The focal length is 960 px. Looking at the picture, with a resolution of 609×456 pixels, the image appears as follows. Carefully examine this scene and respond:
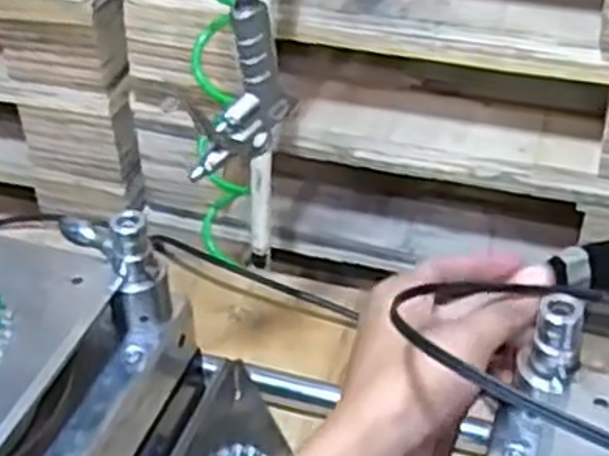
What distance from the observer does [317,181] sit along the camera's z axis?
1.082 metres

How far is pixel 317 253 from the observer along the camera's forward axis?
102.9 centimetres

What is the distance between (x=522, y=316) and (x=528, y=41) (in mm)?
414

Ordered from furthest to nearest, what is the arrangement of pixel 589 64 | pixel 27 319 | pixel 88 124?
pixel 88 124, pixel 589 64, pixel 27 319

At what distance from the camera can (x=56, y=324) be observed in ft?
1.570

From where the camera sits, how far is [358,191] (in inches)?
43.11

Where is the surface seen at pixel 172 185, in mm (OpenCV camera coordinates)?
(-146, -47, 1056)

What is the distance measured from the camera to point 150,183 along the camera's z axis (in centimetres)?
105.7

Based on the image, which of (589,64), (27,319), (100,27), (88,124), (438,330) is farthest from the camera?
(88,124)

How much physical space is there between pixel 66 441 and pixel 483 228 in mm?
620

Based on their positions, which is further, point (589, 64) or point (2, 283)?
point (589, 64)

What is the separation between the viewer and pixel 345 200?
104.5 cm

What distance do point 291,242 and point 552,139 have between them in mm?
291

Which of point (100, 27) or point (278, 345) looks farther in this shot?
point (100, 27)

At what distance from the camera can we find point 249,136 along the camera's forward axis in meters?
0.673

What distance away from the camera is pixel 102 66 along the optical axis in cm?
99.8

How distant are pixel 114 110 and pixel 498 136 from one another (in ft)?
1.348

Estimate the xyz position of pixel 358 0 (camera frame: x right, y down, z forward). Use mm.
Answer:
(49, -207, 869)

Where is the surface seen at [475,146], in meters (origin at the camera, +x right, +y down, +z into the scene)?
(0.155, -0.075, 0.879)

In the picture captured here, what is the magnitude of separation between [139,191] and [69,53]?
0.584ft

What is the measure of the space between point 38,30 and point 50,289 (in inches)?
22.62

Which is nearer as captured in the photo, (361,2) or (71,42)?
(361,2)

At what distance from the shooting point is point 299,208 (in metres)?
1.032
